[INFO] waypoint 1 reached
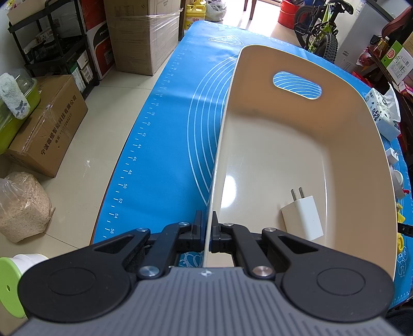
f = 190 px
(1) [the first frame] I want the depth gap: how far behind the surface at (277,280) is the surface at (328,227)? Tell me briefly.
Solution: By about 17.7 cm.
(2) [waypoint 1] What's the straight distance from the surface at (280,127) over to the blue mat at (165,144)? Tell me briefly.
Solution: roughly 18.6 cm
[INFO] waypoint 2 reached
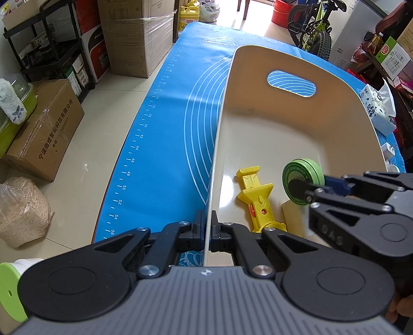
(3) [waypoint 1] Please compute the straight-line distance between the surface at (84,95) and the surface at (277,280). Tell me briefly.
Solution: I'd say 109.4 cm.
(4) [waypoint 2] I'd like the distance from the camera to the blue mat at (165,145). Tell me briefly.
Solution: That's 26.2 cm.
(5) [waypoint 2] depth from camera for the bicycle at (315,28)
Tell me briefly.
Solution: 69.3 cm from the camera.
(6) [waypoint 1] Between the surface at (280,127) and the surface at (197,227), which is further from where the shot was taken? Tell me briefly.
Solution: The more distant is the surface at (280,127).
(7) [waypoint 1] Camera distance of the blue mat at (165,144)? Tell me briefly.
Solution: Roughly 25.9 cm.
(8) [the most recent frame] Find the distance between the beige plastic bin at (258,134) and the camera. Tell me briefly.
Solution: Depth: 29.0 cm.
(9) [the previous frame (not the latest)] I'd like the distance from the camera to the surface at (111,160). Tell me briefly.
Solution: It's 71.4 cm away.
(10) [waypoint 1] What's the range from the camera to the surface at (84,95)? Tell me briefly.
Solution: The depth is 81.0 cm.
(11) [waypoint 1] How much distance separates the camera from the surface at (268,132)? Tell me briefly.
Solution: The camera is 29.0 cm from the surface at (268,132).
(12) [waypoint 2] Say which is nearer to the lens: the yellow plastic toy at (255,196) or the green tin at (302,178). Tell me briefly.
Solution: the green tin
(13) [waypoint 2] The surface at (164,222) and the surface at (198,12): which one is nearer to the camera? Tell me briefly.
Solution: That would be the surface at (164,222).
